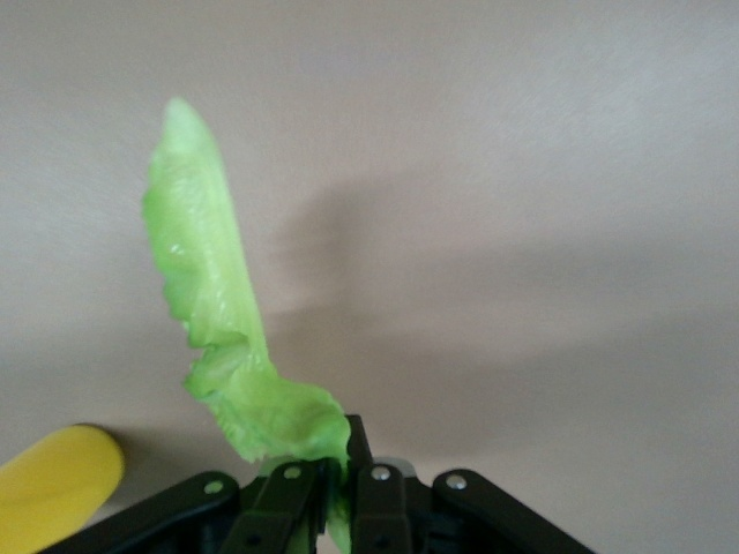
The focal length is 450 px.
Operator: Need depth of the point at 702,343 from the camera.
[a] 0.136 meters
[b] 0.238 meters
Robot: [b] 0.238 meters
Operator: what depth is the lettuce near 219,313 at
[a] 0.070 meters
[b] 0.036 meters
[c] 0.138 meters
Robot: [c] 0.138 meters
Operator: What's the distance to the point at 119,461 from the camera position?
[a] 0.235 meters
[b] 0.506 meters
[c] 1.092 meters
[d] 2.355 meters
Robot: [a] 0.235 meters
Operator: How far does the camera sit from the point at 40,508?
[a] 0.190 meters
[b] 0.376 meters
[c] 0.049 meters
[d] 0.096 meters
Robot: [a] 0.190 meters
